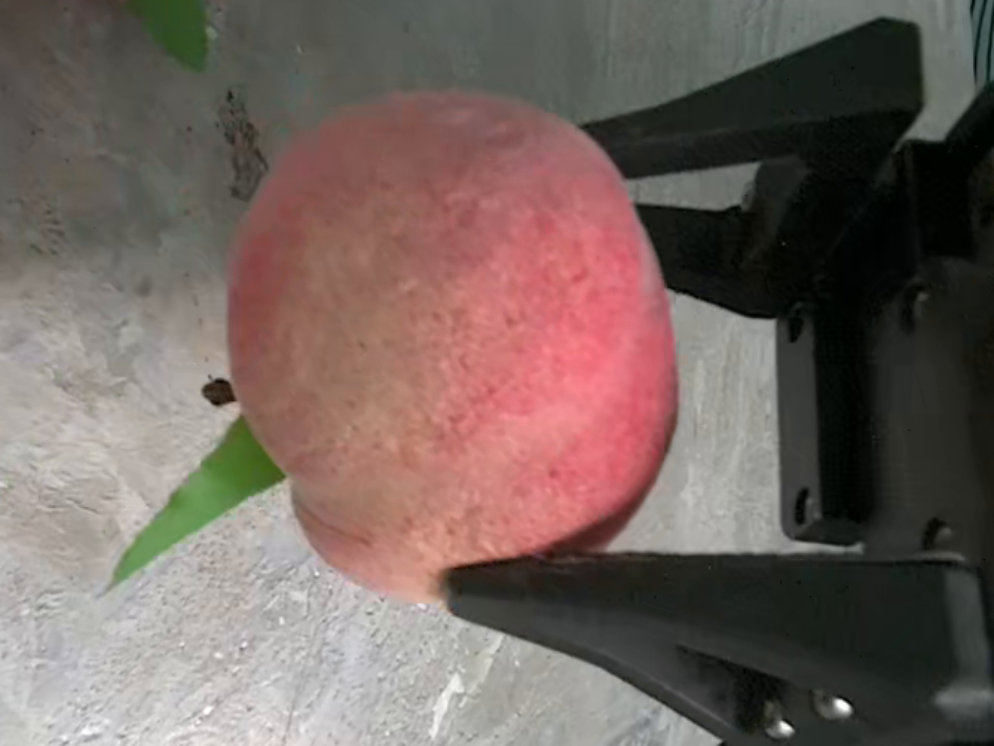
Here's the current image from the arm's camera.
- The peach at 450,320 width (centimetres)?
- ~7.3 centimetres.
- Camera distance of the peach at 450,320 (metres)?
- ~0.155 metres.
